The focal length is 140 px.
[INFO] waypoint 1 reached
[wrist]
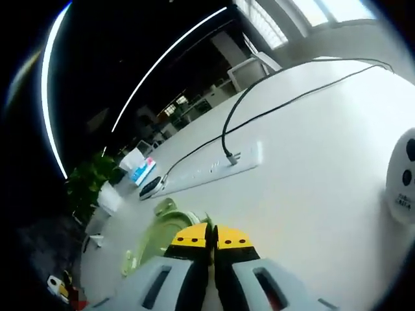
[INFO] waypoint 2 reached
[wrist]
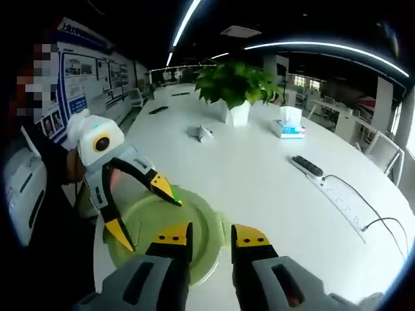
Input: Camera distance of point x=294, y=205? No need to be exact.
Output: 0.26 meters
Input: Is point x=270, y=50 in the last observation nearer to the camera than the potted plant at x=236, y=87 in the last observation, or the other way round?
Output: The potted plant at x=236, y=87 in the last observation
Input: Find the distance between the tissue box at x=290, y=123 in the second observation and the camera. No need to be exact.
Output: 0.52 meters
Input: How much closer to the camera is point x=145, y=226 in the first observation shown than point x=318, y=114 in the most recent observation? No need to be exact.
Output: 2.87 meters
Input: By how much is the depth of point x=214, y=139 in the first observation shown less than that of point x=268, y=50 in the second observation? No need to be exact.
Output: 3.16 meters
